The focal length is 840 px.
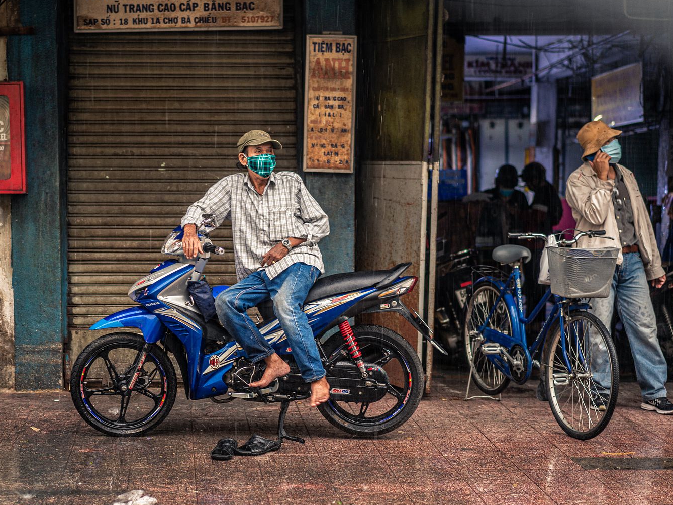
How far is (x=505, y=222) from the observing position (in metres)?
8.62

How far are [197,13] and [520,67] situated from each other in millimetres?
11944

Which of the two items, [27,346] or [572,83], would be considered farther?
[572,83]

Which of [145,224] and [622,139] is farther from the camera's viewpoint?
[622,139]

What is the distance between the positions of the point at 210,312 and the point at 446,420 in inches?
74.5

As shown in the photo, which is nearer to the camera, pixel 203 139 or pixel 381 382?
pixel 381 382

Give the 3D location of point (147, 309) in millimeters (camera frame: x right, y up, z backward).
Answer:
(-1172, -350, -5158)

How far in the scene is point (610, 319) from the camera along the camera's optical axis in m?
6.16

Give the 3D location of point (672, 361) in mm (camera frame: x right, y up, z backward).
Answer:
(2943, -957, -7407)

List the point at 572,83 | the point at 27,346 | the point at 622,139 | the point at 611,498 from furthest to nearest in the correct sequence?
the point at 572,83, the point at 622,139, the point at 27,346, the point at 611,498

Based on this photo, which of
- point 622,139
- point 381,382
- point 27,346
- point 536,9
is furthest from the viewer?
point 622,139

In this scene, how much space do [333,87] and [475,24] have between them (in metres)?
5.05

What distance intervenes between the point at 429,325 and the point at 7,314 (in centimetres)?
332

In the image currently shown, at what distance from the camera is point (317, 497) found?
4274mm

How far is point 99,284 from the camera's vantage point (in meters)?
6.72

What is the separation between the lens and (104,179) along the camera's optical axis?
22.0 ft

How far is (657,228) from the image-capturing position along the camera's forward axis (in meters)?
11.2

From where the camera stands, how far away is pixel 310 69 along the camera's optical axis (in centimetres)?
656

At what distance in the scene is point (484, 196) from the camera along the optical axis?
355 inches

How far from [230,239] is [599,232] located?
2.86 metres

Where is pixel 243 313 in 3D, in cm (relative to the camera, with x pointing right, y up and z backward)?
(-57, -37, -506)

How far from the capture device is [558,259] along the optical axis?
5.31m

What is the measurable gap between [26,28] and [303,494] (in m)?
4.23
